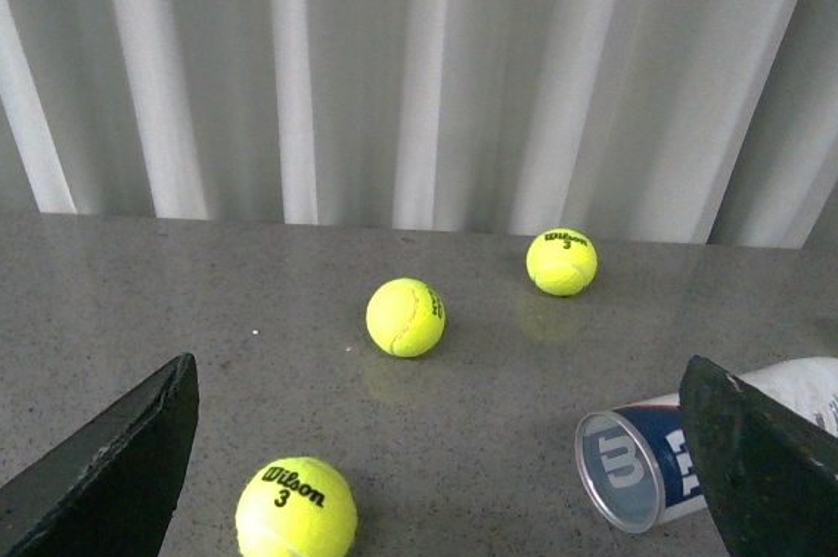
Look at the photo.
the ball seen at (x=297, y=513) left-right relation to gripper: left
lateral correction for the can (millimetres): right 165
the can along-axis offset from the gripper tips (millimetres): 201
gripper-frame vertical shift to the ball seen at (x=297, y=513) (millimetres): down 207
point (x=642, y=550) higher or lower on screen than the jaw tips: lower
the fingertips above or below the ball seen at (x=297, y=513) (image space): above
